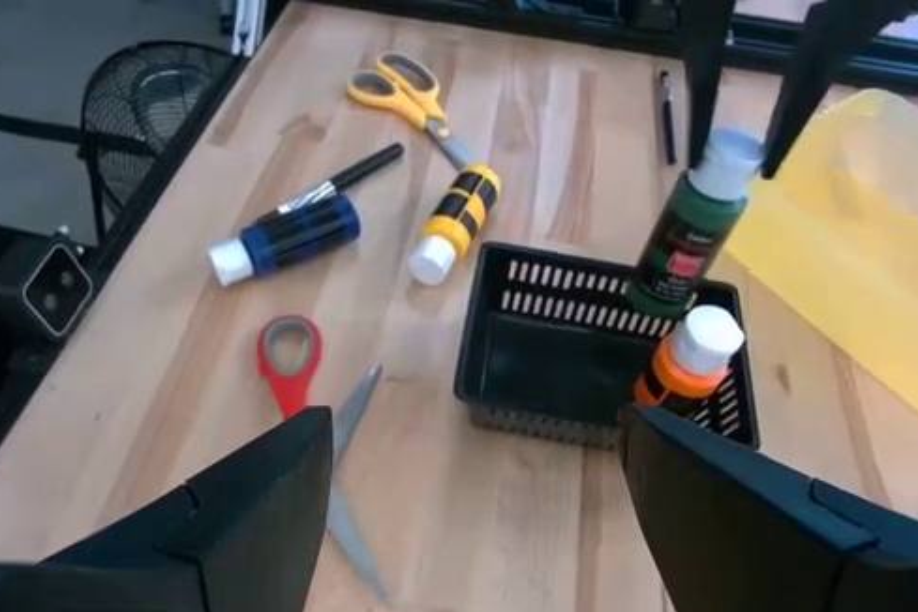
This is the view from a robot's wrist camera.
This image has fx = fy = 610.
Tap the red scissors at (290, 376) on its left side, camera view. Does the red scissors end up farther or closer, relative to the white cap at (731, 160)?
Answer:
closer
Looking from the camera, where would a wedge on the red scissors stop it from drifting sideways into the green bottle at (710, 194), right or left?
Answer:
right
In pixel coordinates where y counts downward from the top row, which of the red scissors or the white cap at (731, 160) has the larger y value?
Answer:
the red scissors
